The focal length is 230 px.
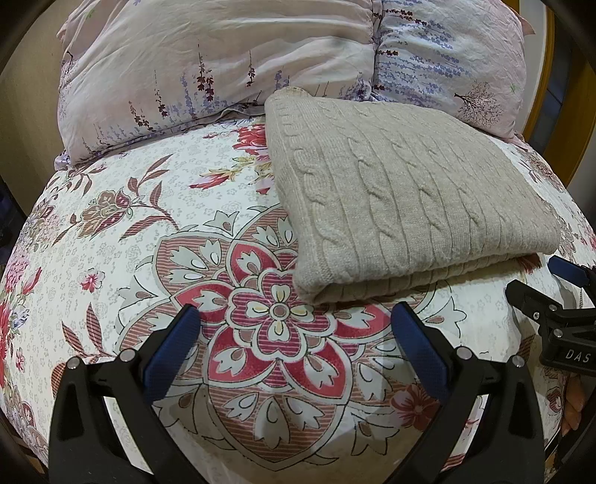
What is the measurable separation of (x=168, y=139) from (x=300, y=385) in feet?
1.017

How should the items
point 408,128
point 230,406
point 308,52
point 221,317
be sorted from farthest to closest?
point 308,52
point 408,128
point 221,317
point 230,406

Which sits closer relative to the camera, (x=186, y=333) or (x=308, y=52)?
(x=186, y=333)

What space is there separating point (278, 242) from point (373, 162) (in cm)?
7.4

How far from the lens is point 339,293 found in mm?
105

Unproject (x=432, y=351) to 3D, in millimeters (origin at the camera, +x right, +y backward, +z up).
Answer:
(50, -68, -40)

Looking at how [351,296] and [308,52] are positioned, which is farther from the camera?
[308,52]

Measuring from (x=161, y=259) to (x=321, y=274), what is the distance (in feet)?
0.364

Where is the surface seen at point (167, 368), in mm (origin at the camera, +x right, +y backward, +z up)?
(-51, -71, -49)

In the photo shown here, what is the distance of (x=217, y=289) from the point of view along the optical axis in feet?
0.402

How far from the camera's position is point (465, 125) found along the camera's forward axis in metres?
0.202

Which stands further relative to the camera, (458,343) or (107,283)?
(107,283)

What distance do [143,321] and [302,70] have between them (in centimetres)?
30.2

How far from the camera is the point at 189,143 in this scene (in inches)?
9.20

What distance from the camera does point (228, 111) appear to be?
0.262 meters

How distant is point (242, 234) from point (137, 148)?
0.804 feet

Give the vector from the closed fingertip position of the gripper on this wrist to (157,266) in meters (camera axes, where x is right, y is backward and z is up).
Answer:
(-0.092, -0.001, 0.020)

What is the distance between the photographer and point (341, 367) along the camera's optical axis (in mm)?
96

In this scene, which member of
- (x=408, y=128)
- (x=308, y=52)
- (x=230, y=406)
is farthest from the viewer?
(x=308, y=52)

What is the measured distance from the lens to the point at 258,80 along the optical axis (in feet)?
0.741

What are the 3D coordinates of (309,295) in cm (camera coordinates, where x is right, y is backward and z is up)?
(0.6, -10.0, -2.3)

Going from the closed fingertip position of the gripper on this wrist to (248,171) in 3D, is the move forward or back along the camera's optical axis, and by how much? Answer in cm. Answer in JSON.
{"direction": "forward", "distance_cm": 6.1}

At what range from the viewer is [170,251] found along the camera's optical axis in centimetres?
14.0

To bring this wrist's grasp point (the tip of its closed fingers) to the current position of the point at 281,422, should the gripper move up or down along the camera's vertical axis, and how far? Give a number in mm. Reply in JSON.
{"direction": "down", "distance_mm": 45}

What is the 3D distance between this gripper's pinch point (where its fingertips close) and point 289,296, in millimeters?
13

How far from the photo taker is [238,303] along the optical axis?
0.117 metres

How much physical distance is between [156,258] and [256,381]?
10.4cm
